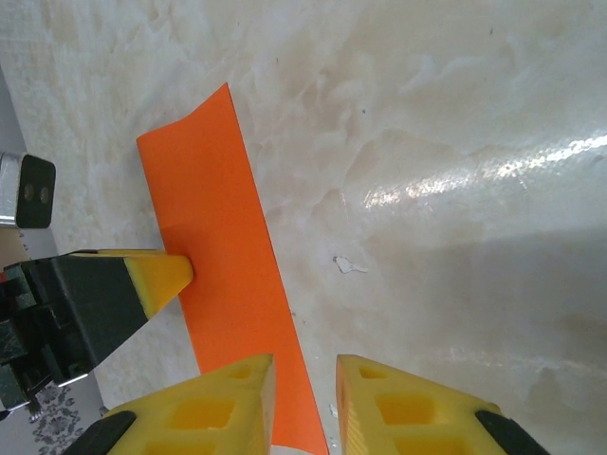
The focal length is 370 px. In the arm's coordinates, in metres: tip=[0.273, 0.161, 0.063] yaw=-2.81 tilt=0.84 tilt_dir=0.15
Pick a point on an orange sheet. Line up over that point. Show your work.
Orange sheet: at (203, 190)
Where the gripper would land: (422, 300)
Offset right in the image: about -0.144 m
Offset up in the image: about 0.018 m
Image right, in the arm's axes = (cos(yaw), sin(yaw)) = (cos(-2.81), sin(-2.81)) = (-0.946, -0.326)
Image up, in the arm's axes = (-sin(yaw), cos(yaw)) = (0.326, -0.946)
Move = offset right * image right + offset up * image up = -0.144 * (-0.946, -0.326) + 0.018 * (0.326, -0.946) = (0.142, 0.030) m
Goal = tip + move = (0.273, 0.161) + (0.142, 0.030) = (0.415, 0.191) m
Length of the move = sqrt(0.142^2 + 0.030^2) = 0.145 m
Lined up before the move (within 0.02 m)? 0.145 >= 0.02, so no
